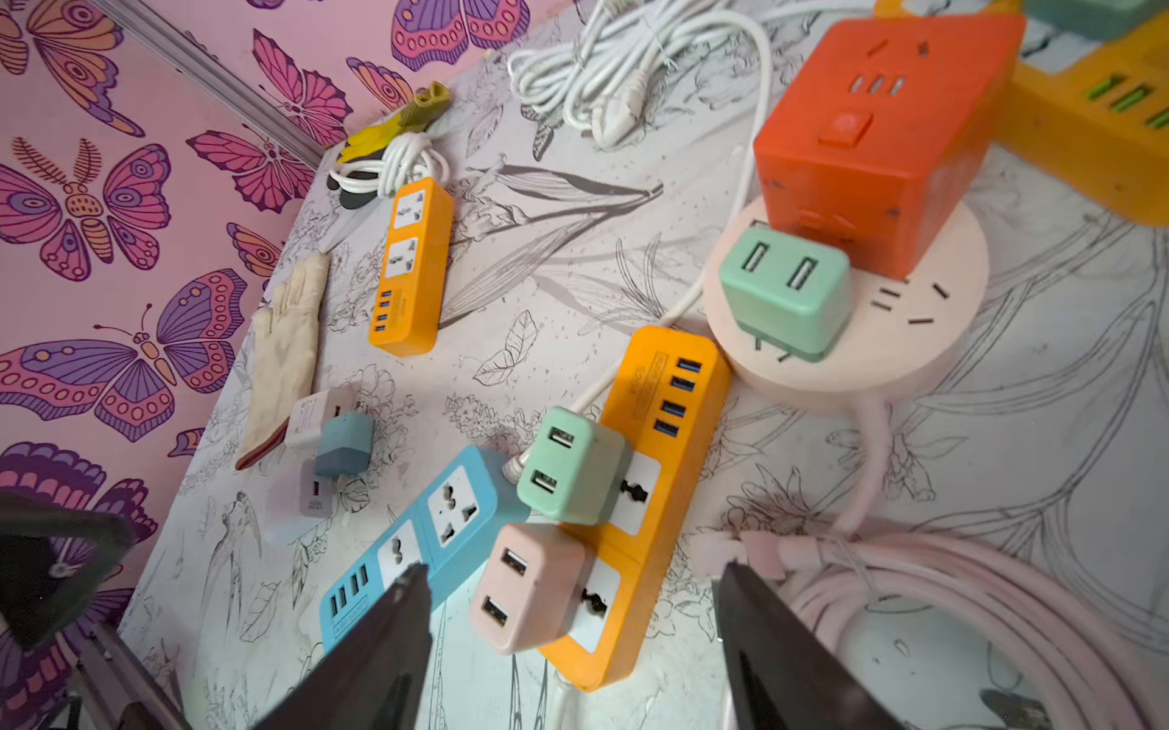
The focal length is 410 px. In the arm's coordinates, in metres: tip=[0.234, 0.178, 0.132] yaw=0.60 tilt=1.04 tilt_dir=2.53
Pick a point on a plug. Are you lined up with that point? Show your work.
Plug: at (578, 457)
Where the gripper would land if lowered vertically: (716, 591)
Offset right in the picture ≈ -0.029 m
Offset up in the picture ≈ 0.045 m
Picture right, in the arm's axes = (cos(yaw), sin(yaw)) = (cos(0.60), sin(0.60)) = (0.825, 0.565)
Picture up, in the arm's axes = (-sin(yaw), cos(yaw)) = (-0.565, 0.825)
Move = offset right × picture right + offset up × picture up = -0.029 × (0.825, 0.565) + 0.045 × (-0.565, 0.825) = (-0.049, 0.021) m
Target = tip + move = (0.234, 0.178) + (-0.049, 0.021) = (0.185, 0.199) m
Distance to move = √((-0.049)² + 0.021²) = 0.053 m
Lined up (within 0.02 m)? 0.053 ≥ 0.02, so no
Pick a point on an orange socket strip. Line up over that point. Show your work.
Orange socket strip: at (408, 302)
Where the gripper would land if lowered vertically: (716, 591)
Offset right in the picture ≈ -0.220 m
Offset up in the picture ≈ 0.203 m
Picture right, in the arm's axes = (cos(yaw), sin(yaw)) = (cos(0.60), sin(0.60)) = (0.825, 0.565)
Picture up, in the arm's axes = (-sin(yaw), cos(yaw)) = (-0.565, 0.825)
Move = offset right × picture right + offset up × picture up = -0.220 × (0.825, 0.565) + 0.203 × (-0.565, 0.825) = (-0.296, 0.043) m
Target = tip + move = (0.234, 0.178) + (-0.296, 0.043) = (-0.062, 0.221) m
Distance to move = √((-0.296)² + 0.043²) = 0.299 m
Lined up before the move (within 0.02 m)? 0.299 ≥ 0.02, so no
